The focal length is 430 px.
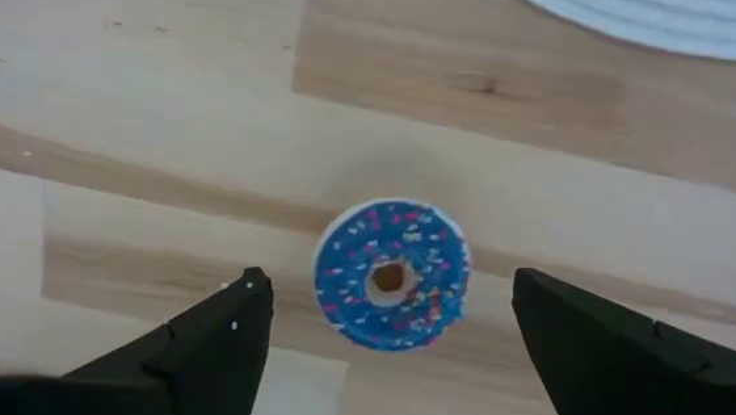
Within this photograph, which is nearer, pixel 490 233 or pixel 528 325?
pixel 528 325

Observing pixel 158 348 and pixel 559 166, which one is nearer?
pixel 158 348

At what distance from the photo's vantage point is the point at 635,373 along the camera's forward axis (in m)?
0.07

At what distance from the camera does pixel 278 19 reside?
0.401 feet

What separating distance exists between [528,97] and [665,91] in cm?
4.1

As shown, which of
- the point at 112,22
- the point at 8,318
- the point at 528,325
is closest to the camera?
the point at 528,325

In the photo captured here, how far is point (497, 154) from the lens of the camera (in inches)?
5.24

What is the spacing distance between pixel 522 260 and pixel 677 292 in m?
0.06

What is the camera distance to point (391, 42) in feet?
0.41

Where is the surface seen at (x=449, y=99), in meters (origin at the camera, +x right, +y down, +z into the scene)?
(0.024, -0.032, 0.129)

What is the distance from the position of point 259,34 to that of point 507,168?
85 millimetres

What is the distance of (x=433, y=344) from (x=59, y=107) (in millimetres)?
143

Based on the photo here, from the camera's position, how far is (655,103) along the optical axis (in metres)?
0.13

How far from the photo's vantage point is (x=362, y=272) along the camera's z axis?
0.12 m

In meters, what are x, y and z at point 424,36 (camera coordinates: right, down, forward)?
(0.016, -0.050, 0.124)

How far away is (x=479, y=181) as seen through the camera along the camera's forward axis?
0.443 ft

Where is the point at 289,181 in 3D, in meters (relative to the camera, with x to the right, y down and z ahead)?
(-0.025, -0.008, 0.134)

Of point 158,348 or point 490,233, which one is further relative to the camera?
point 490,233

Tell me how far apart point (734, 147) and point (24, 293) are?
237mm

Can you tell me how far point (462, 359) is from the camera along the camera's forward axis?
15.0 centimetres

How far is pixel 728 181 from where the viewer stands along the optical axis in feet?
0.45

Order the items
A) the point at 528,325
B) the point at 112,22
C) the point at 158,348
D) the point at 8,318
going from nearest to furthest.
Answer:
the point at 158,348, the point at 528,325, the point at 112,22, the point at 8,318
